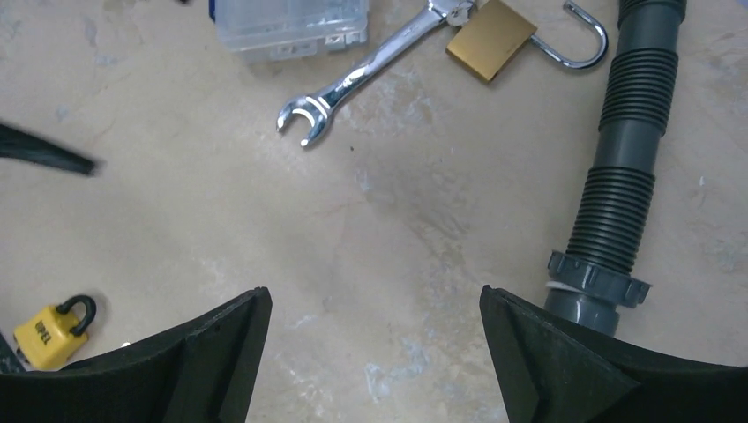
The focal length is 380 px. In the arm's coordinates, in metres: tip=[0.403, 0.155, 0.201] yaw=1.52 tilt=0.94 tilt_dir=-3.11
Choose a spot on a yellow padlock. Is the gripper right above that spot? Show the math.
Yellow padlock: pixel (50, 335)
Spot straight below the gripper: (399, 302)
Offset right in the image: about -0.307 m
Offset up in the image: about -0.029 m
Image right, in the arm's axes = (cos(yaw), sin(yaw)) = (cos(1.52), sin(1.52)) = (0.051, 0.999)
Image up, in the arm's axes = (-sin(yaw), cos(yaw)) = (-0.999, 0.051)
Move = offset right * image right + offset up * image up = -0.307 * (0.051, 0.999) + (-0.029) * (-0.999, 0.051) = (0.013, -0.308) m
Target = tip + move = (0.403, 0.155) + (0.013, -0.308) = (0.416, -0.153) m
Distance to move = sqrt(0.013^2 + (-0.308)^2) = 0.308 m
Lined up (within 0.02 m)? 0.308 >= 0.02, so no
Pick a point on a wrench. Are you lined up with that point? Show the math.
Wrench: pixel (315, 106)
Spot straight below the gripper: (399, 302)
Offset right in the image: about -0.075 m
Offset up in the image: about 0.178 m
Image right, in the arm's axes = (cos(yaw), sin(yaw)) = (cos(1.52), sin(1.52)) = (0.051, 0.999)
Image up, in the arm's axes = (-sin(yaw), cos(yaw)) = (-0.999, 0.051)
Move = offset right * image right + offset up * image up = -0.075 * (0.051, 0.999) + 0.178 * (-0.999, 0.051) = (-0.182, -0.066) m
Target = tip + move = (0.403, 0.155) + (-0.182, -0.066) = (0.221, 0.089) m
Distance to move = sqrt((-0.182)^2 + (-0.066)^2) = 0.194 m
Lined up (within 0.02 m)? 0.194 >= 0.02, so no
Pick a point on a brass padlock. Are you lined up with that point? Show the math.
Brass padlock: pixel (497, 31)
Spot straight below the gripper: (399, 302)
Offset right in the image: about 0.093 m
Offset up in the image: about 0.237 m
Image right, in the arm's axes = (cos(yaw), sin(yaw)) = (cos(1.52), sin(1.52)) = (0.051, 0.999)
Image up, in the arm's axes = (-sin(yaw), cos(yaw)) = (-0.999, 0.051)
Move = offset right * image right + offset up * image up = 0.093 * (0.051, 0.999) + 0.237 * (-0.999, 0.051) = (-0.232, 0.105) m
Target = tip + move = (0.403, 0.155) + (-0.232, 0.105) = (0.171, 0.260) m
Distance to move = sqrt((-0.232)^2 + 0.105^2) = 0.255 m
Lined up (within 0.02 m)? 0.255 >= 0.02, so no
